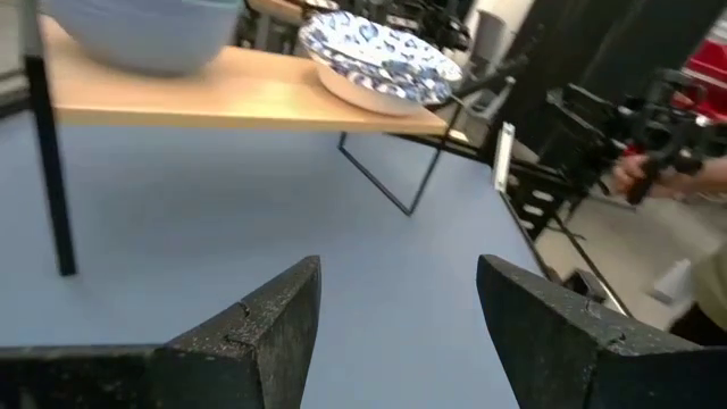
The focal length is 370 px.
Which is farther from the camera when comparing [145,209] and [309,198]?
[309,198]

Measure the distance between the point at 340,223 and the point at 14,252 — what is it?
30.9 cm

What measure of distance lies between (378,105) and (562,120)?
0.652 m

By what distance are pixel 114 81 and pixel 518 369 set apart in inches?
13.19

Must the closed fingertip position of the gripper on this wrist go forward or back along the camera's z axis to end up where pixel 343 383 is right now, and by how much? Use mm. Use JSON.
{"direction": "forward", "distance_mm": 178}

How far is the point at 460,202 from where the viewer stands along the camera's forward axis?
0.625 m

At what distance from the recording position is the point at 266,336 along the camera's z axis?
0.207ft

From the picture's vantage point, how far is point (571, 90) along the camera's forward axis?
0.878 m

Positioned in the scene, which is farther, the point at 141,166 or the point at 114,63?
the point at 141,166

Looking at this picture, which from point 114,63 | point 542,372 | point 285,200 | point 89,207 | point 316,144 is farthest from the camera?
point 316,144

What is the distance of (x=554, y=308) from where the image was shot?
0.233 feet

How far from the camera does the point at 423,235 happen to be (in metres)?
0.504

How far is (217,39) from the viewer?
0.311 m

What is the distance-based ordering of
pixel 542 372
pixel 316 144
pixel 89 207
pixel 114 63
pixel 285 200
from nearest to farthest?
1. pixel 542 372
2. pixel 114 63
3. pixel 89 207
4. pixel 285 200
5. pixel 316 144

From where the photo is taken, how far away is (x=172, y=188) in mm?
437

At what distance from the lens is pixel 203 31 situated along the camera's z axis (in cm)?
29.0

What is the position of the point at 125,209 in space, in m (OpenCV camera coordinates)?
(-0.253, 0.002, 0.382)

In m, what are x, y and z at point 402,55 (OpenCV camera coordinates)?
(0.047, -0.202, 0.484)

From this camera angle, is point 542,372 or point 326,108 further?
point 326,108

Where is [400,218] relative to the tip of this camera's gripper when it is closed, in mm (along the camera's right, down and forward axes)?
(38, -4, 416)

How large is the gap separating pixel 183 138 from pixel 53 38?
233mm

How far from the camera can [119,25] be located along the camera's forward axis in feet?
0.848

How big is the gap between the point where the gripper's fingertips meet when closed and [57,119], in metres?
0.246

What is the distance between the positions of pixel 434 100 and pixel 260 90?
0.187m

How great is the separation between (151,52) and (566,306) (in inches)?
12.76

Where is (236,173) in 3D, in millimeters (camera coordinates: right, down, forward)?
(-178, -48, 503)

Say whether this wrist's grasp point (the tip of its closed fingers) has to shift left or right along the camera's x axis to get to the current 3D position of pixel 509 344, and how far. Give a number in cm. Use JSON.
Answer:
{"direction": "right", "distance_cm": 2.4}
